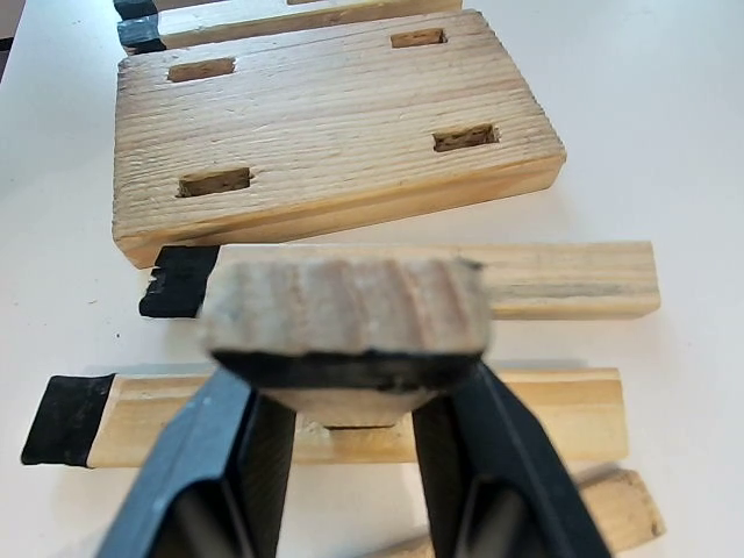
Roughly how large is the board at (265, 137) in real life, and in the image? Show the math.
True size: about 21.3 cm
Endpoints: (114, 166), (528, 88)
Size in pixels = sqrt((528 - 114)^2 + (166 - 88)^2) = 421 px
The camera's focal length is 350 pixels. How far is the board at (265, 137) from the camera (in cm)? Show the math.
Distance = focal length * true size / size in pixels = 350 * 21.3 / 421 = 17.7 cm
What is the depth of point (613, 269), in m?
0.156
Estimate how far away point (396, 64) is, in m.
0.195
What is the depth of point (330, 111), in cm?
18.0
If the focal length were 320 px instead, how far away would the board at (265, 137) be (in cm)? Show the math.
Distance = focal length * true size / size in pixels = 320 * 21.3 / 421 = 16.2 cm
